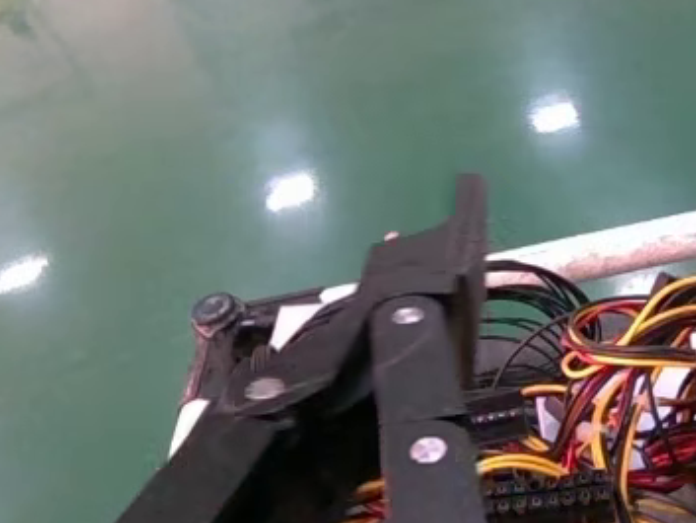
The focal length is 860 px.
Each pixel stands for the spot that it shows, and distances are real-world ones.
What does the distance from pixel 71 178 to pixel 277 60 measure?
781 millimetres

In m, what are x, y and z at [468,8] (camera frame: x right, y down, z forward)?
(0.431, -0.914, 3.046)

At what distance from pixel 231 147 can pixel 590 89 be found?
1084 mm

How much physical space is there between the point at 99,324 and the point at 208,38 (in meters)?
1.545

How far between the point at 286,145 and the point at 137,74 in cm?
93.9

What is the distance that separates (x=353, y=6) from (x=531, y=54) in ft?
2.940

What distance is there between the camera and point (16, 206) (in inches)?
107.50

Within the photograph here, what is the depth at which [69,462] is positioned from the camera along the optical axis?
6.105 feet

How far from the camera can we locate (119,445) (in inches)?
73.17

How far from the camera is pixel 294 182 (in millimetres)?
2445

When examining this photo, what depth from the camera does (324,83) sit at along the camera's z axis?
2.853m

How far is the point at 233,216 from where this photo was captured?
2393 millimetres

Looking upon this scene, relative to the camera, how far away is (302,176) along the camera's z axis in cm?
245.8

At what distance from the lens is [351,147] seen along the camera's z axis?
2.518m

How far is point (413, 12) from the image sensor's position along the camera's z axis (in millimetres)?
3139

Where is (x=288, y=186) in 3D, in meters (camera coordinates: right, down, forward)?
(-0.151, -0.209, 2.441)

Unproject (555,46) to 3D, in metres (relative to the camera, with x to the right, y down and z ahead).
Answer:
(0.664, -0.697, 2.684)
